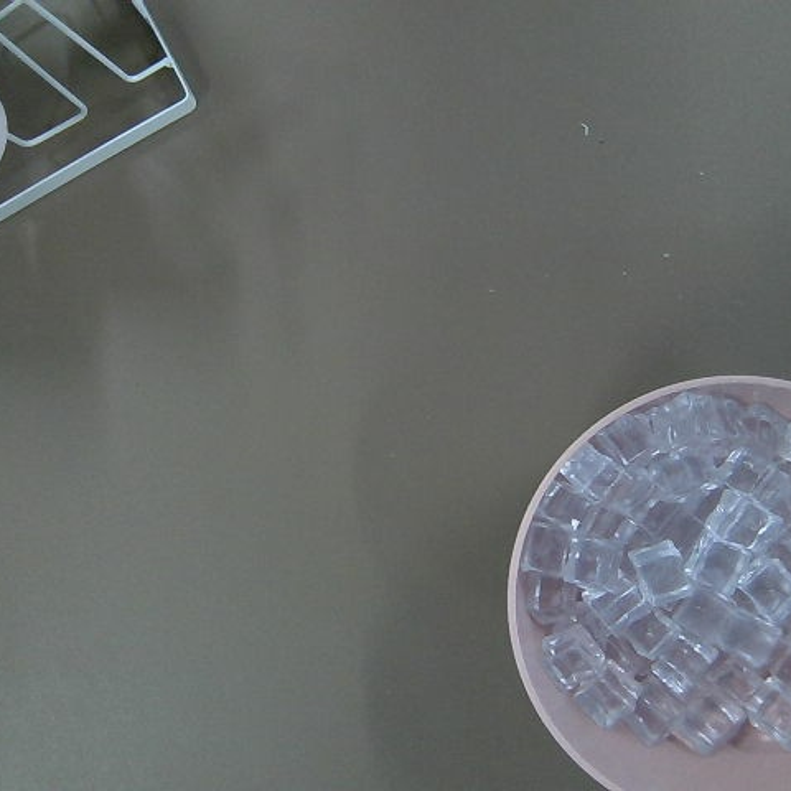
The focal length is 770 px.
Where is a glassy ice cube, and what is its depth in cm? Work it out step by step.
Pixel: (572, 651)
Opposite edges: (559, 629), (584, 679)
Span in the image = √((584 − 559)² + (679 − 629)²) = 56 px
True span ≈ 2.6 cm
Distance = focal length × true span ÷ span in the image = 770 × 2.6 ÷ 56 = 35.8 cm
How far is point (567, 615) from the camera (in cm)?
37.7
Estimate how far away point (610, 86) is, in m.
0.434
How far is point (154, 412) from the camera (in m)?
0.448
